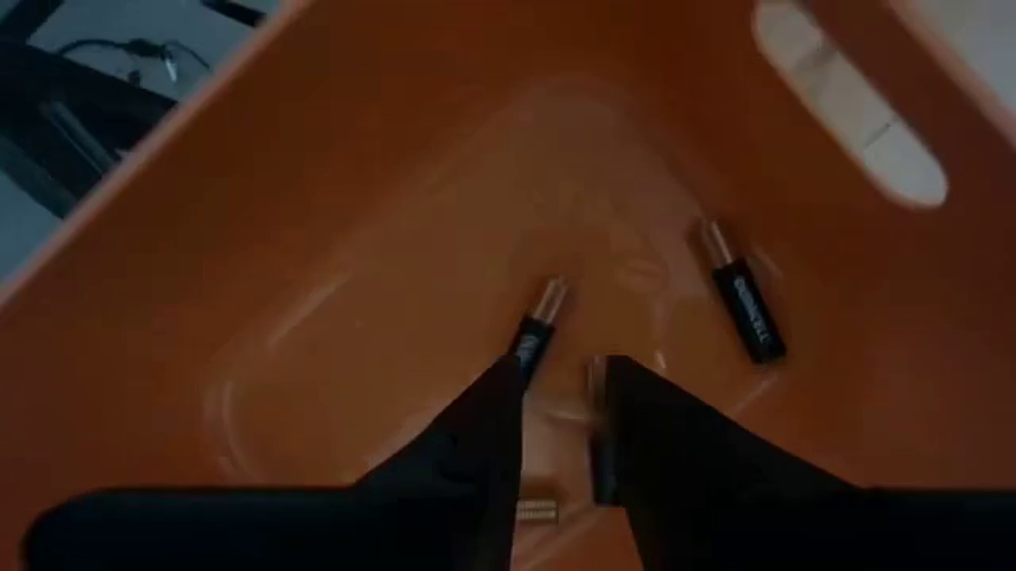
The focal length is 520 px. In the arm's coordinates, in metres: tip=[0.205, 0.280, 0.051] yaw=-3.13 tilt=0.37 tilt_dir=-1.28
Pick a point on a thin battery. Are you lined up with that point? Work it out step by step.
Thin battery: pixel (534, 333)
Where the gripper would land: (562, 354)
Offset right in the picture ~ -0.009 m
Offset up in the picture ~ 0.006 m
Picture right, in the arm's axes = (cos(yaw), sin(yaw)) = (cos(-3.13), sin(-3.13)) = (-1.000, -0.012)
Picture up, in the arm's axes = (-sin(yaw), cos(yaw)) = (0.012, -1.000)
Move = offset right * picture right + offset up * picture up = -0.009 * (-1.000, -0.012) + 0.006 * (0.012, -1.000) = (0.009, -0.006) m
New position = tip + move = (0.205, 0.280) + (0.009, -0.006) = (0.214, 0.274) m
Distance to move = sqrt(0.009**2 + (-0.006)**2) = 0.011 m
Lined up (within 0.02 m)? 0.011 < 0.02, so yes
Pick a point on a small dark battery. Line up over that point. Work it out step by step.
Small dark battery: pixel (746, 306)
Where the gripper would land: (562, 354)
Offset right in the picture ~ 0.052 m
Offset up in the picture ~ 0.014 m
Picture right, in the arm's axes = (cos(yaw), sin(yaw)) = (cos(-3.13), sin(-3.13)) = (-1.000, -0.012)
Picture up, in the arm's axes = (-sin(yaw), cos(yaw)) = (0.012, -1.000)
Move = offset right * picture right + offset up * picture up = 0.052 * (-1.000, -0.012) + 0.014 * (0.012, -1.000) = (-0.052, -0.015) m
New position = tip + move = (0.205, 0.280) + (-0.052, -0.015) = (0.153, 0.265) m
Distance to move = sqrt((-0.052)**2 + (-0.015)**2) = 0.054 m
Lined up to begin with (within 0.02 m)? 0.054 >= 0.02, so no
